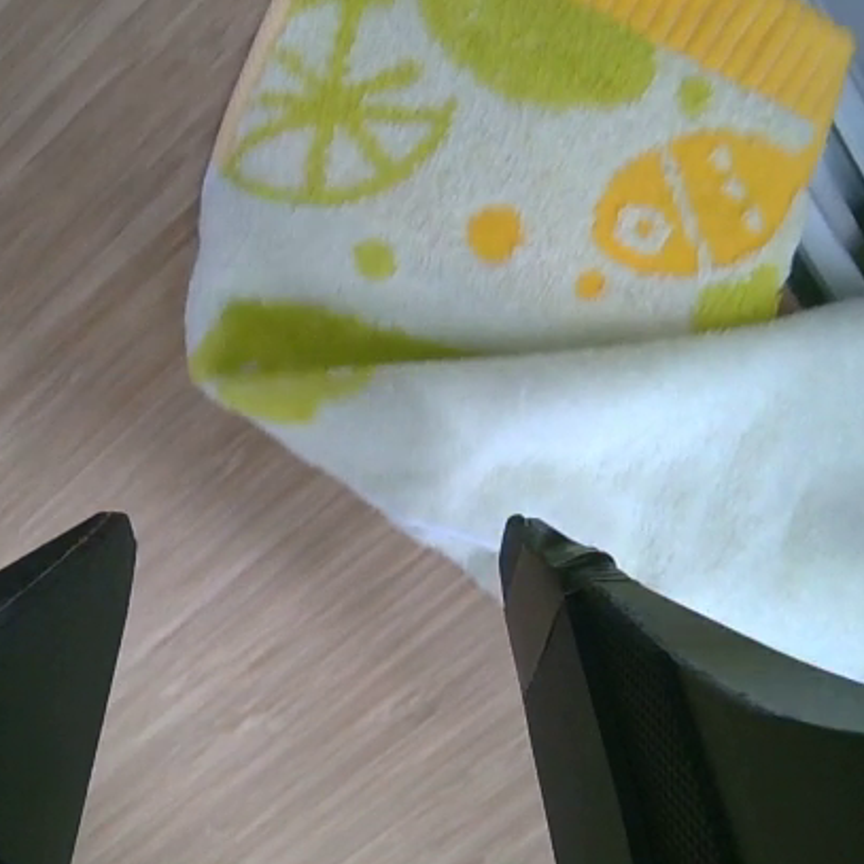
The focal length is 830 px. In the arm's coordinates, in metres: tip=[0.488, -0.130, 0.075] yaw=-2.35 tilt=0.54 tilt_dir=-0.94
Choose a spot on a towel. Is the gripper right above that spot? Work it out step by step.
Towel: at (521, 147)
Going straight down, the gripper lands at: (300, 462)
Error right in the picture ≈ 0.048 m
Error up in the picture ≈ 0.065 m
Picture right, in the arm's axes = (cos(yaw), sin(yaw)) = (cos(-2.35), sin(-2.35)) = (-0.703, -0.711)
Picture up, in the arm's axes = (-sin(yaw), cos(yaw)) = (0.711, -0.703)
Move = error right × picture right + error up × picture up = 0.048 × (-0.703, -0.711) + 0.065 × (0.711, -0.703) = (0.012, -0.080) m
Goal = tip + move = (0.488, -0.130) + (0.012, -0.080) = (0.500, -0.210) m
Distance to move = √(0.012² + (-0.080)²) = 0.081 m
Lined up (within 0.02 m)? 0.081 ≥ 0.02, so no
